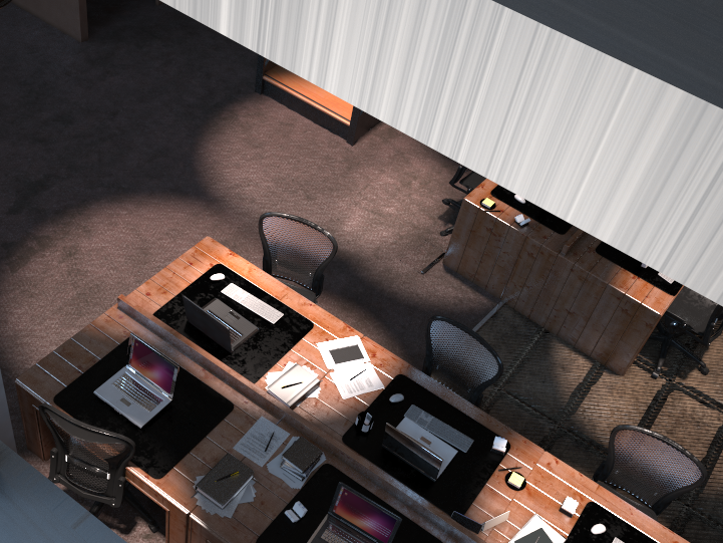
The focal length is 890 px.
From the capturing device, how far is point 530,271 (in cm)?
708

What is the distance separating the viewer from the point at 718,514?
20.7ft

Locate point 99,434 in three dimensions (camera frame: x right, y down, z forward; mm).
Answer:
(-1402, 870, 4703)

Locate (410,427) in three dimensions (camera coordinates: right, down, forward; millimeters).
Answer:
(299, 946, 5393)

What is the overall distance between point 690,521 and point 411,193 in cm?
366

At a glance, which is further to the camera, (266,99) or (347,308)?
(266,99)

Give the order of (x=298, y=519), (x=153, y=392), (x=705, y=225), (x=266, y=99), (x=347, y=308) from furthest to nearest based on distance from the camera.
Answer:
(x=266, y=99), (x=347, y=308), (x=153, y=392), (x=298, y=519), (x=705, y=225)

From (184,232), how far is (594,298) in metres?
3.33

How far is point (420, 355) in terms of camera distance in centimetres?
685

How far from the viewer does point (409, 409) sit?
552 centimetres

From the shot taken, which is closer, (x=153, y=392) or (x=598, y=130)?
(x=598, y=130)

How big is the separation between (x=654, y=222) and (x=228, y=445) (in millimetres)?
5040

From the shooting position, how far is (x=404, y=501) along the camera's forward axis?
505 centimetres

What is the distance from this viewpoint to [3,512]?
3.31 ft

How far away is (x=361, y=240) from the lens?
7.65 m

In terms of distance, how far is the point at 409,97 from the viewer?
31 cm

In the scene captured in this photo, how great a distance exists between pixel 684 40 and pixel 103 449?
508 cm

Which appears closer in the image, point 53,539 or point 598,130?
point 598,130

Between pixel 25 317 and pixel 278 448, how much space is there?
2454 mm

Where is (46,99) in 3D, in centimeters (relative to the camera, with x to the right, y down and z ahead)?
(-294, -160, 827)

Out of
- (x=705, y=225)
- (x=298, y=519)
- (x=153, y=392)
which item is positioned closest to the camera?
(x=705, y=225)

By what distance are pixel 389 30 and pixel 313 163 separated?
8.04 meters

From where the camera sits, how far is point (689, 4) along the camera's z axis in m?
0.30
